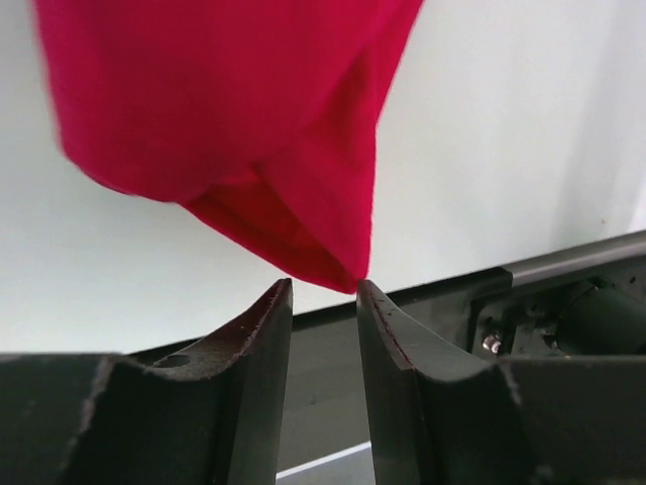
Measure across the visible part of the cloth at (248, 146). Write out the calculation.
Real span ≈ 11.1 cm
Opposite edges: (62, 146), (374, 146)
Span in pixels = 374 − 62 = 312 px
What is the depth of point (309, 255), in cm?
18.7
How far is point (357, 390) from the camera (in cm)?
27.4
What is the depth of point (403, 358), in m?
0.077
